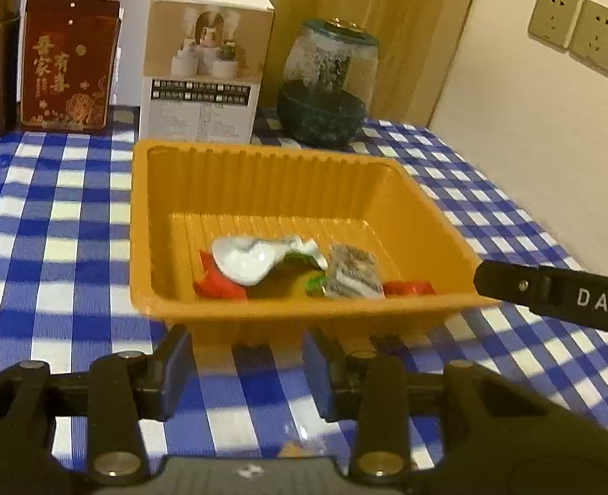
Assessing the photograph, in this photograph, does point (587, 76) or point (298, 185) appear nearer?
point (298, 185)

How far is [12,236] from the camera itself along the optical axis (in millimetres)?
318

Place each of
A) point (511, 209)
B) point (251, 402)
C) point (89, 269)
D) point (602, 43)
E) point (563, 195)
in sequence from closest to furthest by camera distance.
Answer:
point (251, 402) < point (89, 269) < point (602, 43) < point (563, 195) < point (511, 209)

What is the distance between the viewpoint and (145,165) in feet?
1.139

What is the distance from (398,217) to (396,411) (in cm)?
37.9

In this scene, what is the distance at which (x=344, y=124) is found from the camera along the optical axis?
58.8 centimetres

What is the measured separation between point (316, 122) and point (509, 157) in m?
0.330

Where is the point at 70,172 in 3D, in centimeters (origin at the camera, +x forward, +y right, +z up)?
(41.4, -24.0, 7.7)

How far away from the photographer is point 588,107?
20.49 inches

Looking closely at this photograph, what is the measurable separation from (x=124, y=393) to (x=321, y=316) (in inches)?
7.69

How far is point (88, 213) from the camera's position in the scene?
0.374 m

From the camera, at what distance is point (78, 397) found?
8.5cm

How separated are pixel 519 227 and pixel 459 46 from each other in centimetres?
36.0

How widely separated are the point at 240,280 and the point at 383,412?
248mm

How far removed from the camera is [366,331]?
33.6 cm

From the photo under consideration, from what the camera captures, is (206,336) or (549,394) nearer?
(206,336)

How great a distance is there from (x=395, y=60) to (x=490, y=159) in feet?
0.753

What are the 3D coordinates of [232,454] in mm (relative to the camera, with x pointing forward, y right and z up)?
(244, -39, -123)

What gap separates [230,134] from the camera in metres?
0.513

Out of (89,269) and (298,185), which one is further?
(298,185)

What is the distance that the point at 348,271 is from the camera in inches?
13.62

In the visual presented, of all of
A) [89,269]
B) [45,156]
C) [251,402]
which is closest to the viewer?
[251,402]

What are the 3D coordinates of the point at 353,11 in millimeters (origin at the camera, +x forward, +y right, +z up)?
(616, 84, 356)
